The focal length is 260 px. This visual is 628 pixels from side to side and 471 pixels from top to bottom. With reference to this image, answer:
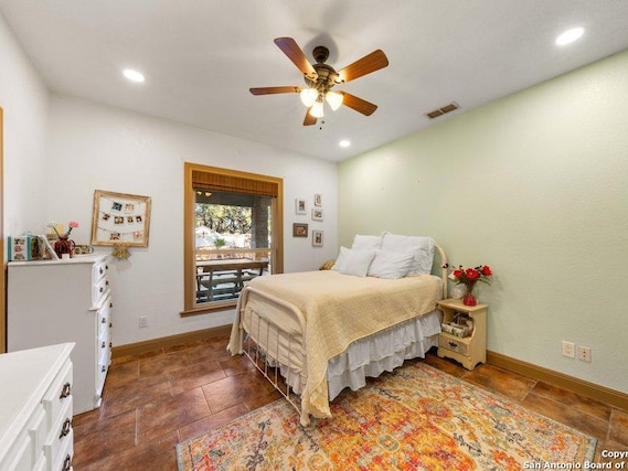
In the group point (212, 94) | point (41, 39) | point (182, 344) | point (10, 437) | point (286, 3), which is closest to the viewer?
point (10, 437)

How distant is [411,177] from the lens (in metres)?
3.37

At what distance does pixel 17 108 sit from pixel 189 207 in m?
1.51

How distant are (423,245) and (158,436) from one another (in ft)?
9.22

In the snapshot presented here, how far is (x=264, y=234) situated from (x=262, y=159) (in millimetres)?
1081

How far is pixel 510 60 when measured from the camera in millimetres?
1965

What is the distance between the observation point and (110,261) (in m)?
2.76

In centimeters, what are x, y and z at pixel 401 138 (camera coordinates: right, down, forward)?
(120, -132, 350)

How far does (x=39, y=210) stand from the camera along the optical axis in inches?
92.6

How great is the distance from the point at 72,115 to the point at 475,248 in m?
4.24

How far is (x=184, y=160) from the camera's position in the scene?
317cm

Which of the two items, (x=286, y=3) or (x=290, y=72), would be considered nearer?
(x=286, y=3)

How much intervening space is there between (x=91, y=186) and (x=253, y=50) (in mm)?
2108

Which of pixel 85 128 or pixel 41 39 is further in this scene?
pixel 85 128

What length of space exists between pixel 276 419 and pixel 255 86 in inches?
106

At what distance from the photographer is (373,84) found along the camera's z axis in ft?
7.57

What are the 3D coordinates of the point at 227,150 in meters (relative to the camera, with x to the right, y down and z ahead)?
(-1.11, -1.11, 3.45)

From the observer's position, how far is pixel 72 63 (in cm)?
213

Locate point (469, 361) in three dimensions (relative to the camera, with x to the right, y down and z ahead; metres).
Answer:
(1.48, 1.19, 2.41)

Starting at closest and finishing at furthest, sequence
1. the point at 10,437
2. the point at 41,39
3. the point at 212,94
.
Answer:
the point at 10,437 < the point at 41,39 < the point at 212,94

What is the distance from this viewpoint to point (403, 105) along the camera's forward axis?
2663 millimetres

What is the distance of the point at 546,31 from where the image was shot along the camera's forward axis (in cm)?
169

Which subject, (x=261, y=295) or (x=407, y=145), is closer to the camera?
(x=261, y=295)
